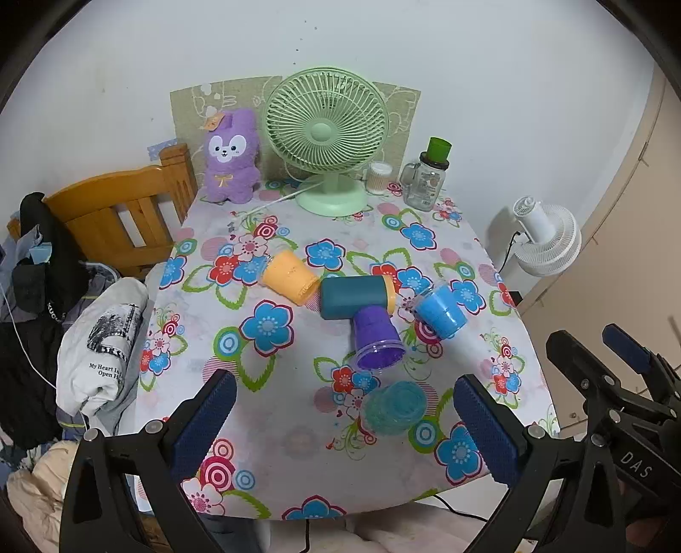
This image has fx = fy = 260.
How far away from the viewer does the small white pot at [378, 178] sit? Depth: 59.7 centimetres.
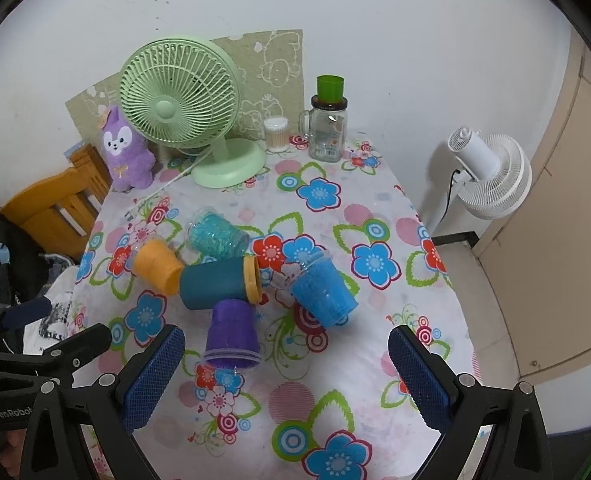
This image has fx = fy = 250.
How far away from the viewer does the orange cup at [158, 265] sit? Depth: 31.2 centimetres.
